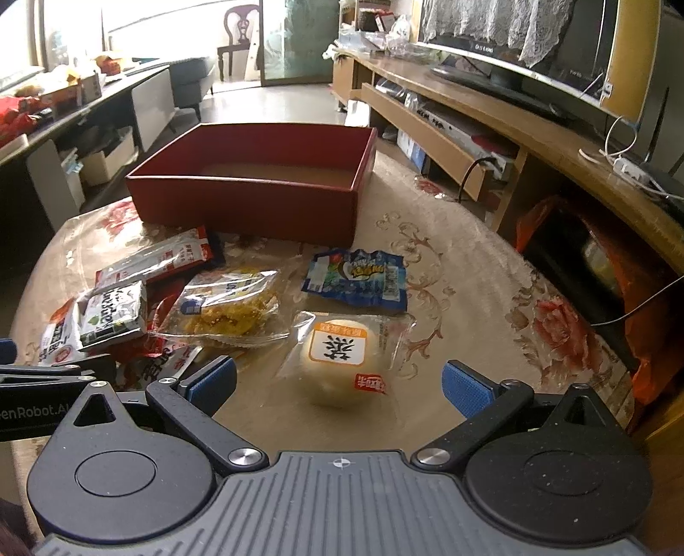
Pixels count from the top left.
[INFO] the spot at pixel [306, 459] depth value: 0.056 metres
[INFO] Distance (the low TV stand @ [470, 128], the wrapped round bun @ [342, 355]): 0.502 metres
[INFO] farther from lens, the blue packet @ [359, 278] or the low TV stand @ [470, 128]: the low TV stand
[INFO] less depth (the empty red box @ [252, 188] vs the wrapped round bun @ [342, 355]): the wrapped round bun
[INFO] viewer distance to the floral cloth @ [449, 273]: 0.298 metres
